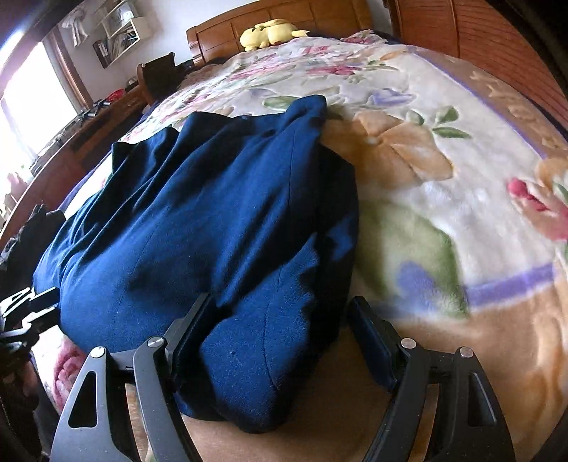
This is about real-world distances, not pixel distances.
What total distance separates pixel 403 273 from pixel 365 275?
0.027m

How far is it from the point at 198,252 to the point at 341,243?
10.1cm

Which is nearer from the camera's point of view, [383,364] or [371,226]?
[383,364]

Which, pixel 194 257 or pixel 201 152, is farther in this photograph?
pixel 201 152

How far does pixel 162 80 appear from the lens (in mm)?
1108

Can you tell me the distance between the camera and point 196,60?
4.256 ft

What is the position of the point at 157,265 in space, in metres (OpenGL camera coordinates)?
(-0.100, -0.022, -0.150)

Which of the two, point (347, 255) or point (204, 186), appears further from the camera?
point (204, 186)

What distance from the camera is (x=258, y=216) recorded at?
0.150 meters

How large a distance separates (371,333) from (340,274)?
0.162 ft

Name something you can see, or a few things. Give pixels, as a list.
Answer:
- floral plush blanket [443,198]

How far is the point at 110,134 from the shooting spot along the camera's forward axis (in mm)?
1167

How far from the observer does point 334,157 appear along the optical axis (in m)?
0.189

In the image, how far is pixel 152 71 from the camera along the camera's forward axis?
3.162 feet

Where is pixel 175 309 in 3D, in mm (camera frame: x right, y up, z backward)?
(-74, -48, -130)

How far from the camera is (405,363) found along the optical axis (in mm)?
62

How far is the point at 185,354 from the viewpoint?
0.077 m

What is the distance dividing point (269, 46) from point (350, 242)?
1.583 meters
